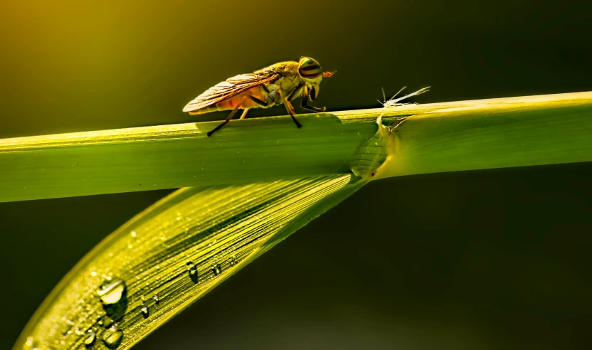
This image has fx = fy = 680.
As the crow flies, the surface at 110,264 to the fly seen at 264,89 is 2.9 centimetres.
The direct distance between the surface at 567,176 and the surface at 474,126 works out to 4.1 centimetres.
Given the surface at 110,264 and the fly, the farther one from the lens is the fly.
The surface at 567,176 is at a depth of 8.3 centimetres.
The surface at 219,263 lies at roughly 4.9 centimetres from the camera.
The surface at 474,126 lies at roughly 4.8 centimetres from the camera.
